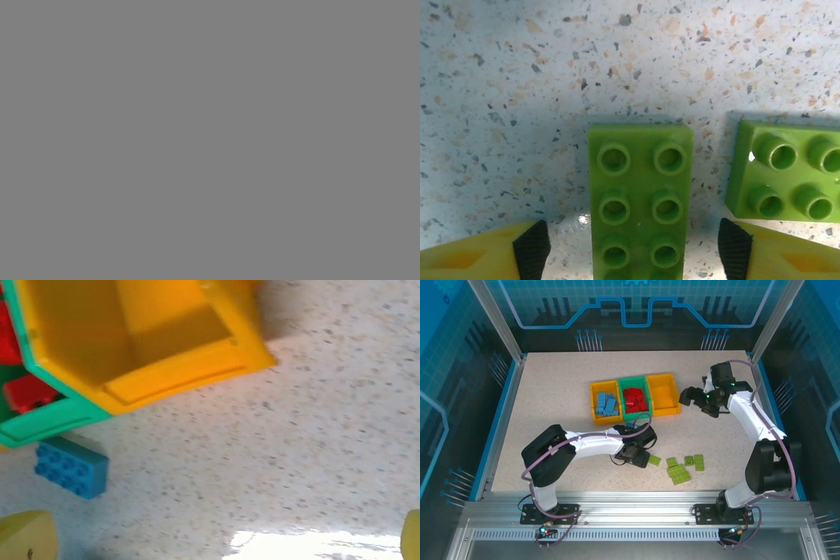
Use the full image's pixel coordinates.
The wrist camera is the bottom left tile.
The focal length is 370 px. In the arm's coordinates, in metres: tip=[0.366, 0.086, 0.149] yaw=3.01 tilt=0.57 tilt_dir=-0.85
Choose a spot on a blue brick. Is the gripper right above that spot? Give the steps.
Blue brick: pixel (71, 466)
Going straight down, the gripper lands at: (330, 428)
Offset right in the image ~ -0.198 m
Offset up in the image ~ -0.041 m
Image right, in the arm's axes = (cos(yaw), sin(yaw)) = (cos(3.01), sin(3.01)) = (-0.991, 0.131)
Image up, in the arm's axes = (-sin(yaw), cos(yaw)) = (-0.131, -0.991)
Move = offset right * image right + offset up * image up = -0.198 * (-0.991, 0.131) + (-0.041) * (-0.131, -0.991) = (0.202, 0.015) m
New position = tip + move = (0.366, 0.086) + (0.202, 0.015) = (0.568, 0.101) m
Distance to move = sqrt(0.202**2 + 0.015**2) = 0.203 m
Lined up (within 0.02 m)? 0.203 >= 0.02, so no
